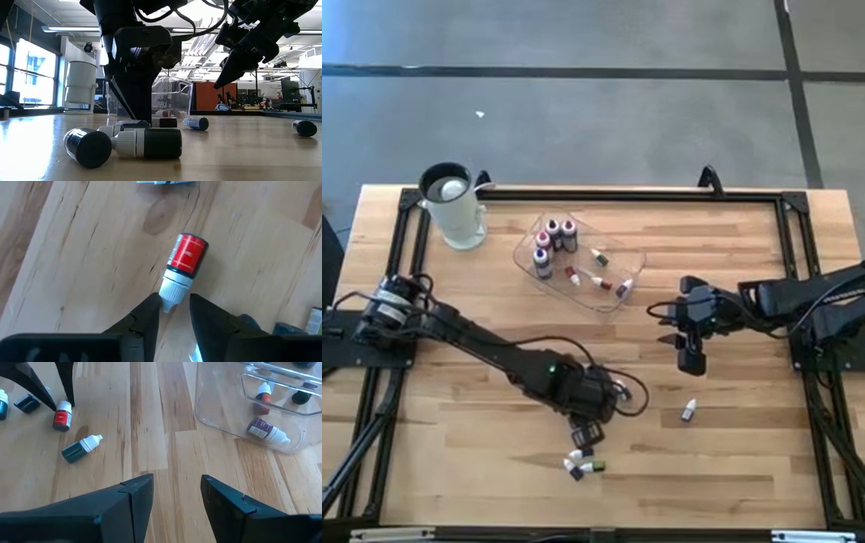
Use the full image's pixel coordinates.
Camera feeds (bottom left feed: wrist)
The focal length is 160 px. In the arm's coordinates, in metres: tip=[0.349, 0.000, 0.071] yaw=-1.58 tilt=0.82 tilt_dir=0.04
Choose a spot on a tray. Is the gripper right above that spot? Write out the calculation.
Tray: at (220, 417)
Spot straight below the gripper: (177, 502)
Gap right in the image ≈ 0.063 m
Gap up in the image ≈ 0.112 m
Image right, in the arm's axes = (cos(yaw), sin(yaw)) = (cos(-1.58), sin(-1.58)) = (-0.009, -1.000)
Image up, in the arm's axes = (-sin(yaw), cos(yaw)) = (1.000, -0.009)
Move = gap right × image right + gap up × image up = 0.063 × (-0.009, -1.000) + 0.112 × (1.000, -0.009) = (0.111, -0.064) m
New position = tip + move = (0.349, 0.000) + (0.111, -0.064) = (0.460, -0.064) m
Distance to move = √(0.111² + (-0.064)²) = 0.128 m
Lined up (within 0.02 m)? 0.128 ≥ 0.02, so no
